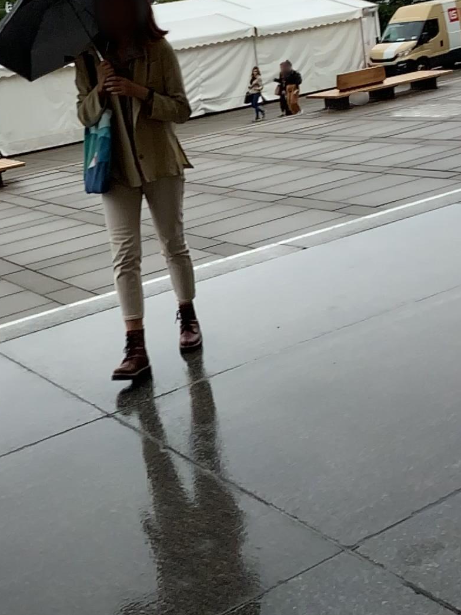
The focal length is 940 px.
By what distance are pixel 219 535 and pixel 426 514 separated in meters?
0.59

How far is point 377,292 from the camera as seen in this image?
15.9ft

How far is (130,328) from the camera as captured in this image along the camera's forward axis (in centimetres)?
374

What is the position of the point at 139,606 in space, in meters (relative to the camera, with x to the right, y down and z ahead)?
(-0.24, 0.77, 2.50)

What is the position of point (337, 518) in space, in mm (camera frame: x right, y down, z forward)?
(304, 597, 2798)

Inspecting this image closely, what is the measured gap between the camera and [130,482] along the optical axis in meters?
3.19

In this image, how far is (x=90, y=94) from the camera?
4011 millimetres

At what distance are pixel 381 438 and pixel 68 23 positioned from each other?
2229 mm

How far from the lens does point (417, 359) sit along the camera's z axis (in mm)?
3921

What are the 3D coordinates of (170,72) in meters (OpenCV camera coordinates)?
(-0.26, -1.02, 4.00)

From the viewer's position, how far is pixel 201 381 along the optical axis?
11.6 ft

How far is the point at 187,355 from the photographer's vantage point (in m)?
3.58

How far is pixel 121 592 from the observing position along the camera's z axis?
101 inches

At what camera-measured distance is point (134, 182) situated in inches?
158
